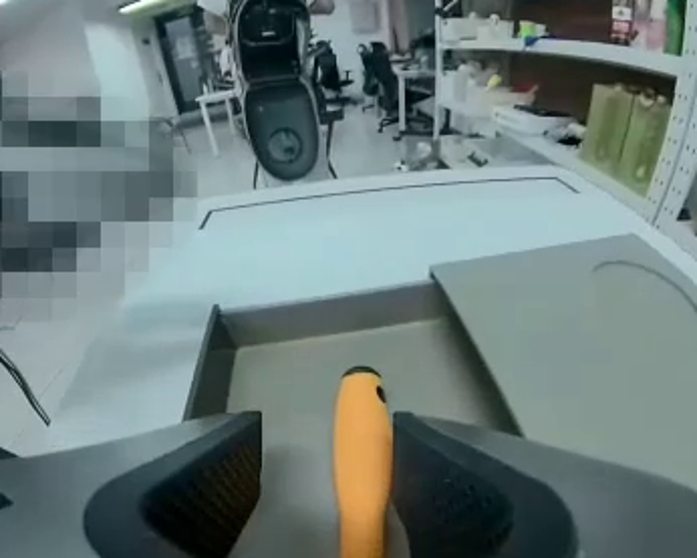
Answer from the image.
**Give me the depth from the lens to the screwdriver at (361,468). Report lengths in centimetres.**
11

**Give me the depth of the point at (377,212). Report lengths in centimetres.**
34

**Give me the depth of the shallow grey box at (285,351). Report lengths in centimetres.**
19

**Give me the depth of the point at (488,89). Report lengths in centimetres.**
155

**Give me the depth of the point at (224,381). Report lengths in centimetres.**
17

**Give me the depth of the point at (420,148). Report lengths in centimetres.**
243

